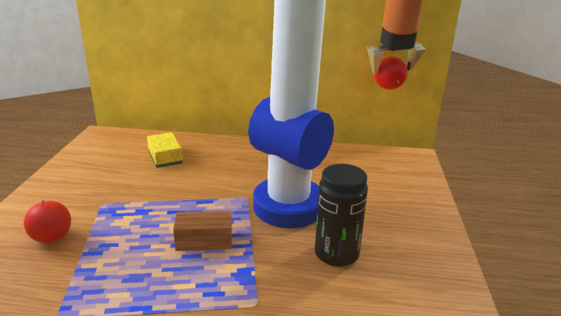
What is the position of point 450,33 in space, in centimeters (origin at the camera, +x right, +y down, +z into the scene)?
(37.5, -27.3, 105.1)

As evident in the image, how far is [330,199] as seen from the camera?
0.688m

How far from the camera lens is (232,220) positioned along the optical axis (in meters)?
0.844

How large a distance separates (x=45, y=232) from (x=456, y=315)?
627 mm

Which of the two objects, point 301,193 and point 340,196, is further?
point 301,193

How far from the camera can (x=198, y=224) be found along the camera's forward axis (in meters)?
0.762

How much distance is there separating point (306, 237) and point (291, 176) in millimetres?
106

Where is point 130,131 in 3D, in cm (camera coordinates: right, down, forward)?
(-36.7, -6.3, 116.3)

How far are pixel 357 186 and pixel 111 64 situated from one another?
771 mm

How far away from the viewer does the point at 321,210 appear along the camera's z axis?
0.713 meters

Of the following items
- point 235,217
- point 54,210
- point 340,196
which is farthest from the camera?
point 235,217

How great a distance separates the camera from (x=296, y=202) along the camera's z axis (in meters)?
0.836

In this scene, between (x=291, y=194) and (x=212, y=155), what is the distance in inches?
11.83

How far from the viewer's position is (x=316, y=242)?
0.753 m

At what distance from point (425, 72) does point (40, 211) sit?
0.841 metres

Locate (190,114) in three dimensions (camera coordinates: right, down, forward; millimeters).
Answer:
(-229, -110, 1212)

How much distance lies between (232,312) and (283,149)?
10.35 inches

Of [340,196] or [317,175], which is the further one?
[317,175]

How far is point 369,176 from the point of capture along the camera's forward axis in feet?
3.277

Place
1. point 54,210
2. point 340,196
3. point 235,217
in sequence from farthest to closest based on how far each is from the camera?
point 235,217
point 54,210
point 340,196

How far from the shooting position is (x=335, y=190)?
68.1 centimetres

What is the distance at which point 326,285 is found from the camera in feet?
2.321
